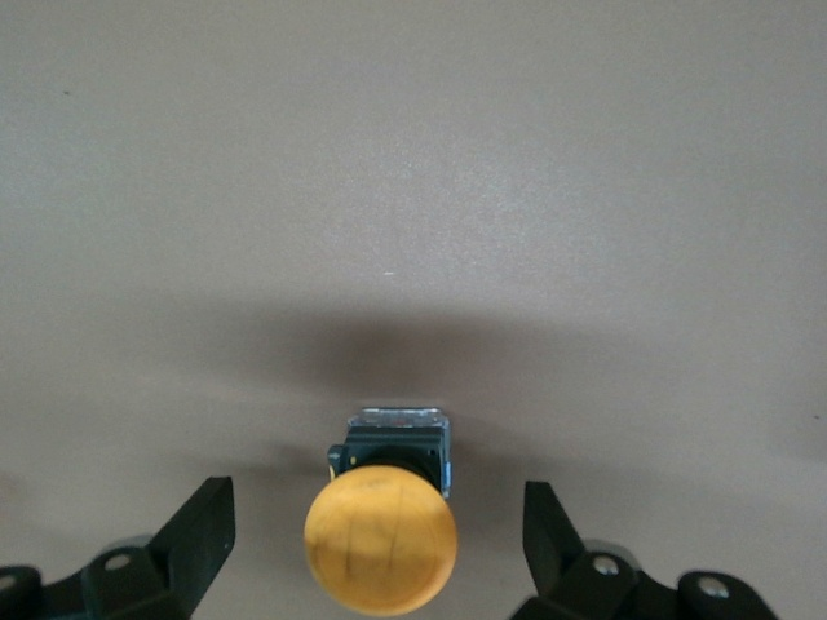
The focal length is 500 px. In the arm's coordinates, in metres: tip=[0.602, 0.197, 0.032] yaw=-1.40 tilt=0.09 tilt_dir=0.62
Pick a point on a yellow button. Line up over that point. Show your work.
Yellow button: pixel (383, 540)
Spot straight below the gripper: (383, 493)
Offset right in the image ~ 0.004 m
Offset up in the image ~ 0.004 m
Image right, in the arm's axes = (cos(yaw), sin(yaw)) = (cos(-1.40), sin(-1.40)) = (0.170, -0.985)
Image up, in the arm's axes = (-sin(yaw), cos(yaw)) = (0.985, 0.170)
Move = offset right * image right + offset up * image up = 0.004 * (0.170, -0.985) + 0.004 * (0.985, 0.170) = (0.005, -0.003) m
New position = tip + move = (0.602, 0.197) + (0.005, -0.003) = (0.607, 0.194) m
Distance to move = sqrt(0.005**2 + (-0.003)**2) = 0.006 m
Already lined up (within 0.02 m)? 0.006 < 0.02, so yes
